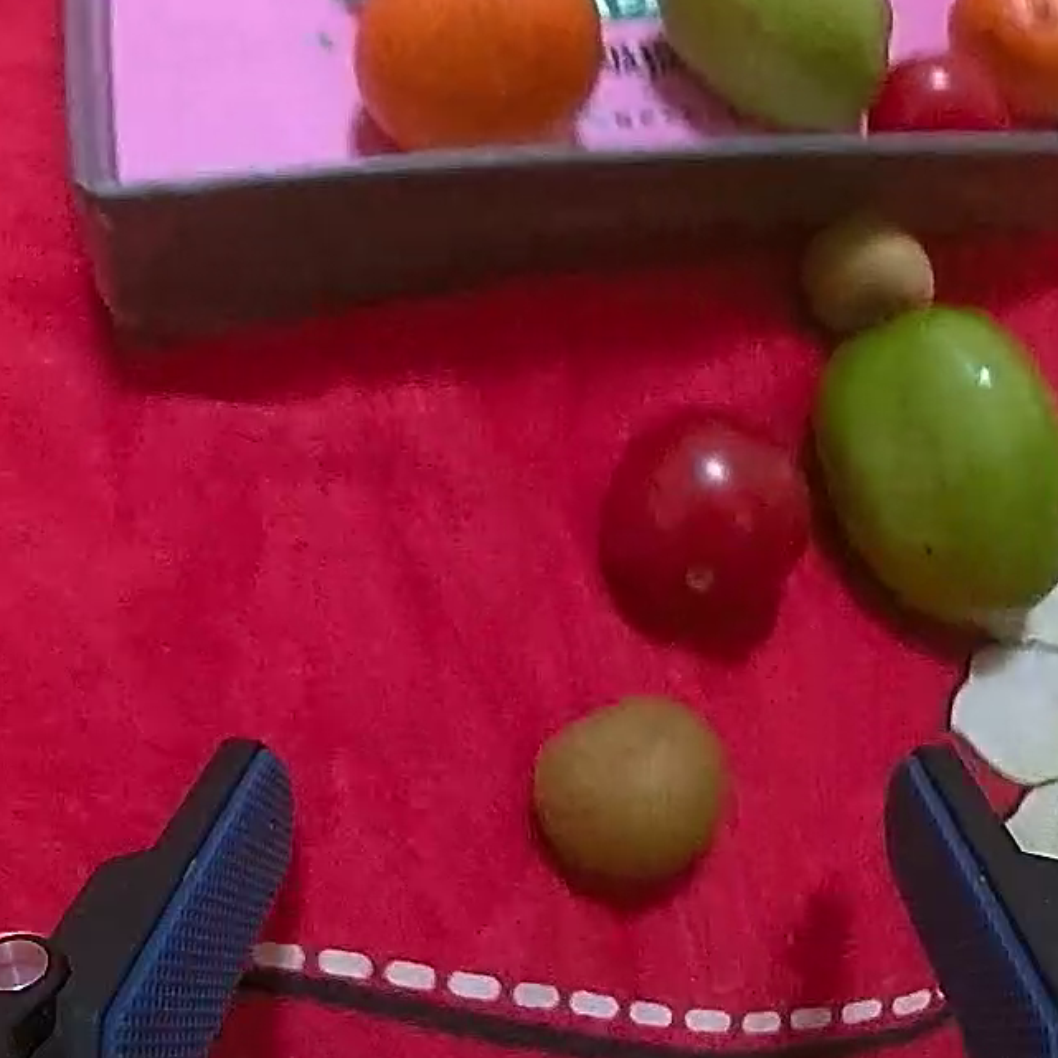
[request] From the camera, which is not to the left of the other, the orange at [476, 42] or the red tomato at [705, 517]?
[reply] The red tomato
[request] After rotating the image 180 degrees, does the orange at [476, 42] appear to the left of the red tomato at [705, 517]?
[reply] No
